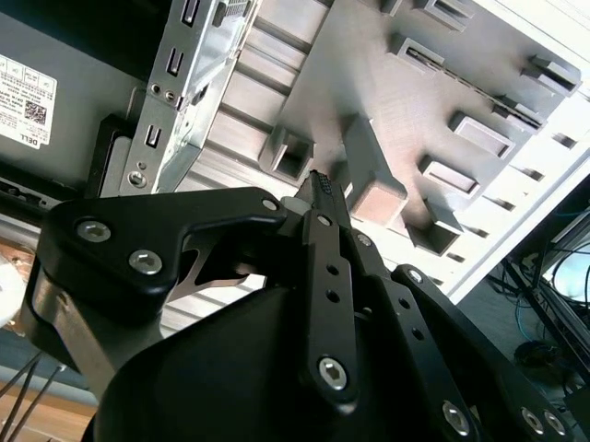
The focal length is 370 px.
Q: whether the point at x=193, y=121 is farther from the viewer than the point at x=270, y=240
(A) No
(B) Yes
A: (B)
Q: The point at x=510, y=396: more than 20 cm from the lens or not?
(A) Yes
(B) No
A: (B)
Q: Please determine how far apart the point at x=295, y=122 and the point at x=488, y=226 are.
(A) 14 cm
(B) 8 cm
(C) 5 cm
(D) 24 cm
A: (D)
Q: How far into the scene is the point at x=275, y=105, counting from the camera?
(A) 21 cm
(B) 33 cm
A: (B)
Q: Camera distance of the point at x=295, y=122?
(A) 72 cm
(B) 49 cm
(C) 104 cm
(D) 34 cm
A: (D)
Q: Could you estimate how far the point at x=488, y=226 is from the camera?
(A) 239 cm
(B) 72 cm
(C) 131 cm
(D) 40 cm
A: (D)
Q: What's the distance to the point at x=61, y=242 from the camera position?
(A) 5 cm
(B) 11 cm
(C) 7 cm
A: (C)
Q: Measure the point at x=270, y=240 to the point at x=61, y=242, straight line.
(A) 3 cm
(B) 10 cm
(C) 2 cm
(D) 6 cm
A: (D)
